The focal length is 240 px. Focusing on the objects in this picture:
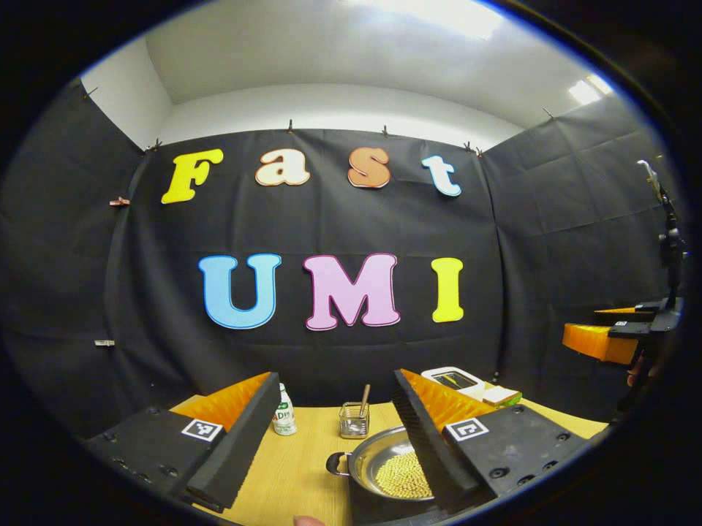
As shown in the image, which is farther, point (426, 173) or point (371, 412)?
point (426, 173)

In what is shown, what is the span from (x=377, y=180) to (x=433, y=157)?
16.24 inches

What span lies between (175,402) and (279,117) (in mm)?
1807

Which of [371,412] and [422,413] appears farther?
[371,412]

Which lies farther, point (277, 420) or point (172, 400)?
point (172, 400)

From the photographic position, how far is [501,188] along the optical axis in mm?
1078

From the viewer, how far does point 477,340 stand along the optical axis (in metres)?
0.925

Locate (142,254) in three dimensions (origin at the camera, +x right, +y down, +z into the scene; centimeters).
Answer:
(-91.9, -4.9, 73.1)

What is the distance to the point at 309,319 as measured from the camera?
2.785ft

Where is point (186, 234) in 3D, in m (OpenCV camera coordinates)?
(-0.691, -0.140, 0.804)

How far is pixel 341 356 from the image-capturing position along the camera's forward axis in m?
0.843

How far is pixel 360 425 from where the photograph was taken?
47.2 centimetres

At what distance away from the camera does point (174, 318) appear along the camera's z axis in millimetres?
723

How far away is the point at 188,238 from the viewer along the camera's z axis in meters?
0.804

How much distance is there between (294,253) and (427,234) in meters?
0.582

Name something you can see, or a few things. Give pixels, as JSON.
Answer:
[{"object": "wooden desk", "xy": [300, 467]}]

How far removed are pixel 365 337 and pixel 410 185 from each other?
2.654 ft

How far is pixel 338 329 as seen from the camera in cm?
86.4
